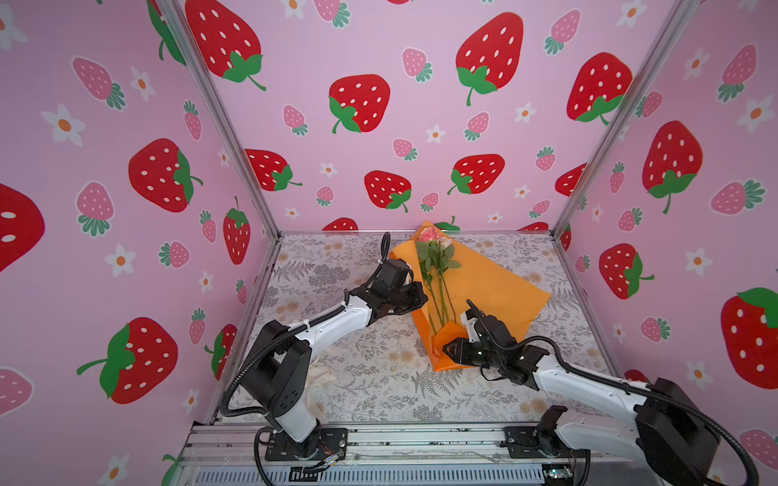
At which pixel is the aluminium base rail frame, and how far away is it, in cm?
(213, 455), 74.5 cm
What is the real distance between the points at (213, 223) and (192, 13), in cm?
51.7
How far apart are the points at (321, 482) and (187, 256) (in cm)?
65.6
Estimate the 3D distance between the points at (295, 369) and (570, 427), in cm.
56.3
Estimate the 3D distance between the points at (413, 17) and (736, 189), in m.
0.801
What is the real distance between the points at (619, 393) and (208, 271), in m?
0.988
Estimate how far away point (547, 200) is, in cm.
116.3
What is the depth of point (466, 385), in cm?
85.2
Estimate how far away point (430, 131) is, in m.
0.955
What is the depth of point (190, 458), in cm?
73.8
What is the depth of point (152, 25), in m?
0.663
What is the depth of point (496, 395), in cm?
83.3
